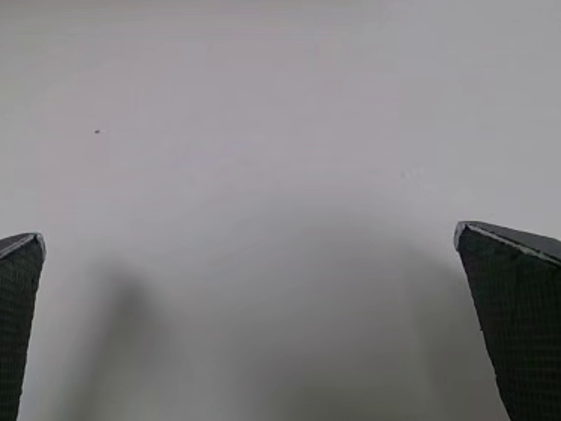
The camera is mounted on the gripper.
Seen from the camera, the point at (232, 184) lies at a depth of 5.9 inches.
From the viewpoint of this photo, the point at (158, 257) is 5.2 inches away.
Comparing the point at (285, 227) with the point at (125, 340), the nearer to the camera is the point at (125, 340).
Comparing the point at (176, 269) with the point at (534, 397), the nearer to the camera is the point at (534, 397).
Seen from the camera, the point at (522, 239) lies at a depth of 3.6 inches.
